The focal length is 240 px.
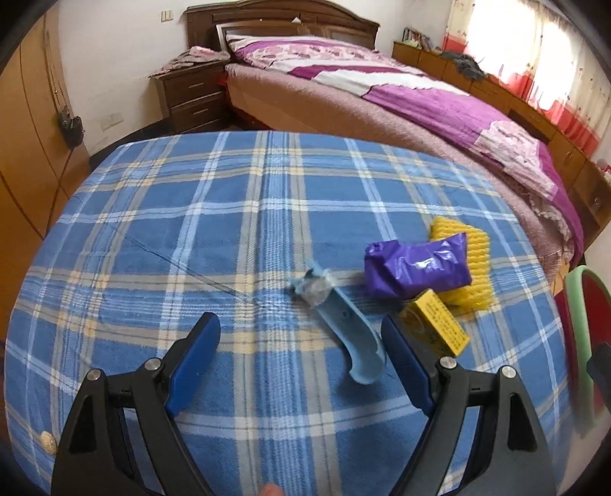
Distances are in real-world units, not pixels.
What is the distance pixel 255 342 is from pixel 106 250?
145 millimetres

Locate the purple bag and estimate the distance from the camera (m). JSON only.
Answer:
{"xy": [416, 267], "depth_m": 0.123}

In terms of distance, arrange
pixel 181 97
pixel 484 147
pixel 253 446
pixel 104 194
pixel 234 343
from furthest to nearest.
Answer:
1. pixel 181 97
2. pixel 484 147
3. pixel 104 194
4. pixel 234 343
5. pixel 253 446

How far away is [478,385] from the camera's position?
57 millimetres

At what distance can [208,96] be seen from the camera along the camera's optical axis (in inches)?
45.60

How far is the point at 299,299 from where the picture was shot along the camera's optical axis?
0.136 metres

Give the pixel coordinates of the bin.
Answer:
(577,305)

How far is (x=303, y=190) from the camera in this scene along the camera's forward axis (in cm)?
19.5

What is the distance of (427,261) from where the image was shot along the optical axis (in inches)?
4.93

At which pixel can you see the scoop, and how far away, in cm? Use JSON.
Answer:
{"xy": [346, 324], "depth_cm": 12.5}

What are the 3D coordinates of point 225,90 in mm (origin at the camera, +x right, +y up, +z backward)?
(-498, 1048, -1195)

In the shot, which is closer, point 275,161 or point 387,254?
point 387,254

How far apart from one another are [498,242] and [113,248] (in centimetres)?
36.3

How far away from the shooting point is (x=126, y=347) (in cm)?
10.4

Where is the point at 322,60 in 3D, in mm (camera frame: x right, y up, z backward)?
(120, 1202, -1098)

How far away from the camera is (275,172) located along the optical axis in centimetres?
20.8

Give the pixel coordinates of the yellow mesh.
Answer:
(477, 244)

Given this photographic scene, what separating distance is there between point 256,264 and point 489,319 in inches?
7.07

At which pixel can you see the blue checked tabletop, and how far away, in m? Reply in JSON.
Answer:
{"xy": [191, 237], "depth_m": 0.157}

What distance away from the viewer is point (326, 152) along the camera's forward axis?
0.237 metres

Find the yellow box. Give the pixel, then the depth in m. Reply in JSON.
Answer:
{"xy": [435, 324], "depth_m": 0.104}

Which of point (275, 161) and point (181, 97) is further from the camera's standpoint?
point (181, 97)

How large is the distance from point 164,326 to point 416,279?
150mm
